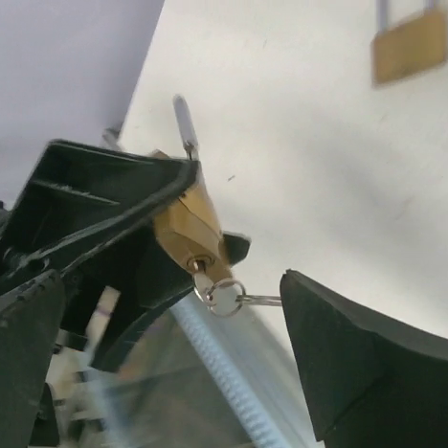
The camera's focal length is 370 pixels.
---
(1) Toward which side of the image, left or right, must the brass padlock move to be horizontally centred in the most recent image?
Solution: Left.
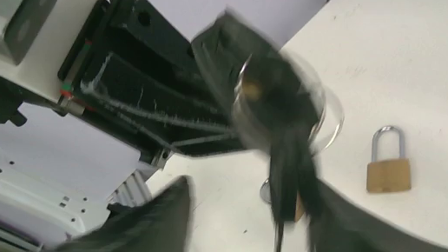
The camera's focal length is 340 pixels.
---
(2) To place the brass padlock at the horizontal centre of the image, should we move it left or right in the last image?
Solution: Left.
